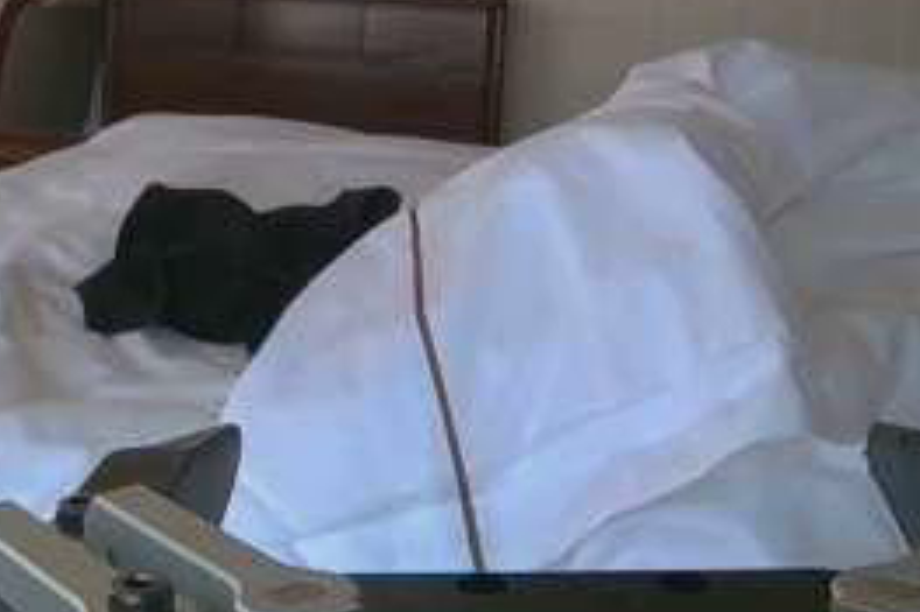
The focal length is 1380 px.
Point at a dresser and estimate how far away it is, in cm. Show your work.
Position in the image: (400, 57)
Endpoints: (104, 41), (502, 64)
Size in the image = sqrt((502 - 104)^2 + (64 - 41)^2) = 399 px
True size ≈ 111.8 cm
Distance from the camera = focal length * true size / size in the image = 1380 * 111.8 / 399 = 386.7 cm
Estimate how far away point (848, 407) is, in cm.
71.1
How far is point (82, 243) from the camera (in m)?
1.275
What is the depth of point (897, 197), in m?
1.101
